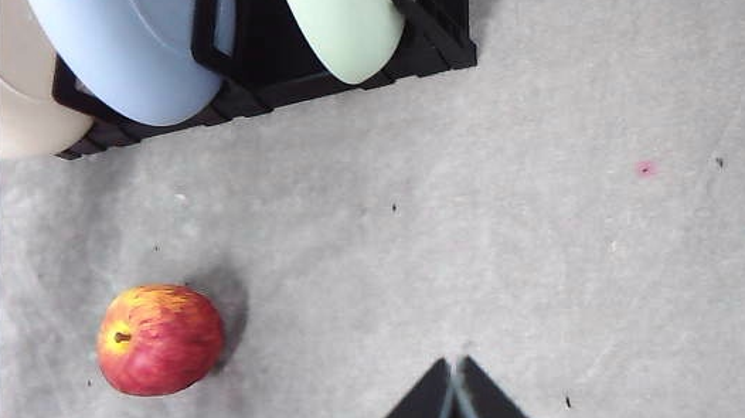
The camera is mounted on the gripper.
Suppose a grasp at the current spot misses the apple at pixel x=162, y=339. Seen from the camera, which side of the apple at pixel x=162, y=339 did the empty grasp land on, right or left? Right
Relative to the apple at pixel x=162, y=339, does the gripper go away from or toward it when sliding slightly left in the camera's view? Toward
